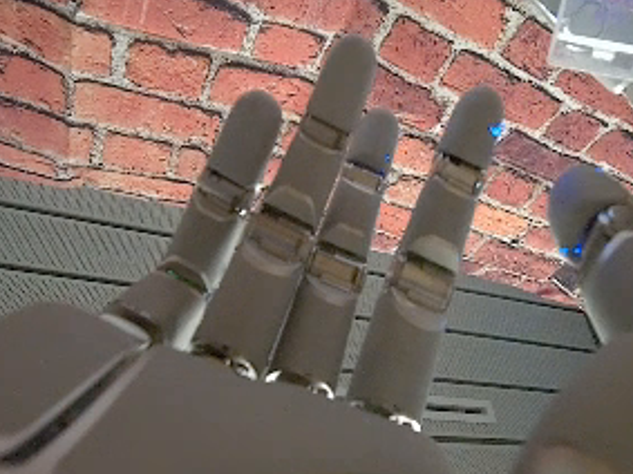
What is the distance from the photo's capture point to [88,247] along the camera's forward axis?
1517mm

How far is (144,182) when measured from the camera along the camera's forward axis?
2.508ft

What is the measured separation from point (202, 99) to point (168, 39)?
0.085m

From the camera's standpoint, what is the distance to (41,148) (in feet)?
2.285

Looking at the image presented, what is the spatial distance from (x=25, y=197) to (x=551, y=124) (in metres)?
1.439

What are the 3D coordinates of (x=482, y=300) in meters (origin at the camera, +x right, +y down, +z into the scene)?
(0.678, 0.244, 1.988)

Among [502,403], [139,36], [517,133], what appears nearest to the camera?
[139,36]

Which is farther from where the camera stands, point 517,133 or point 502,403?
point 502,403

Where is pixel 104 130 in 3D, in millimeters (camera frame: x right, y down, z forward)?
(-282, -129, 686)

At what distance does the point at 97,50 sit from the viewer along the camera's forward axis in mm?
601

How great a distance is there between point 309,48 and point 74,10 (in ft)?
0.878

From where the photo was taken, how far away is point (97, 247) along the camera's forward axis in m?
1.527

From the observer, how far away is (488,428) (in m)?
1.694

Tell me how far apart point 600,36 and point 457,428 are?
167.0 centimetres

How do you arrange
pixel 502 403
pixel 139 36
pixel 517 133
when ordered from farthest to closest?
1. pixel 502 403
2. pixel 517 133
3. pixel 139 36

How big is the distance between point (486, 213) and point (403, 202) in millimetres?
156

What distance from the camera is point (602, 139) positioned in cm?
75.2

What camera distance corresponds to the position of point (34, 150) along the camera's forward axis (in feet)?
2.296

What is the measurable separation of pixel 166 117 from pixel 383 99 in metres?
0.294

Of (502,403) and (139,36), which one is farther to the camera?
(502,403)

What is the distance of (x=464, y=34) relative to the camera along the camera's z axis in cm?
63.0

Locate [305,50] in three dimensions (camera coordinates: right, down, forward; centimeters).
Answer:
(-1.2, -21.9, 65.3)
